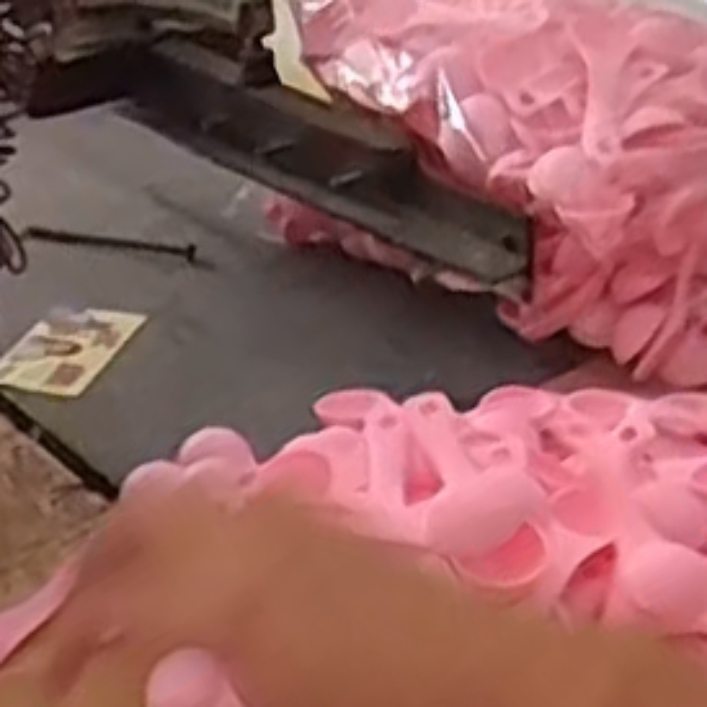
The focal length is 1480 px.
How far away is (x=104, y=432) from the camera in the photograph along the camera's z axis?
772 millimetres

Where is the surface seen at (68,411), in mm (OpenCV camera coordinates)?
(-153, 31, 792)

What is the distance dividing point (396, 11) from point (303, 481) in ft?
1.145

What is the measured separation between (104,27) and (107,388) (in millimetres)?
241

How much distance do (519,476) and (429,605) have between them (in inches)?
7.80

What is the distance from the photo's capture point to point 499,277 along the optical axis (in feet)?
2.506

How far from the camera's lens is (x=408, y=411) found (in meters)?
0.610

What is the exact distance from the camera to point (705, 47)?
809 mm

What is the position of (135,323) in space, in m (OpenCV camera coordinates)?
(-0.126, -0.017, 0.862)

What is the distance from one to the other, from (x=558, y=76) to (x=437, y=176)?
0.082 metres

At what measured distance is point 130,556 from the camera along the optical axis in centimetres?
42.0

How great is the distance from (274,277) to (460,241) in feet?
0.539

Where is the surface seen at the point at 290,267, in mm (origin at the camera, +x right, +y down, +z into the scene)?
(-39, -53, 925)

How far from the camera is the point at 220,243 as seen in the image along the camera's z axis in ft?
3.175

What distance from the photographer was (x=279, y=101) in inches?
33.94

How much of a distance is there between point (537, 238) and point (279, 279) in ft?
0.674

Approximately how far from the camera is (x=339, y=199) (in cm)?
83.0

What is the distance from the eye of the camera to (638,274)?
78.4cm
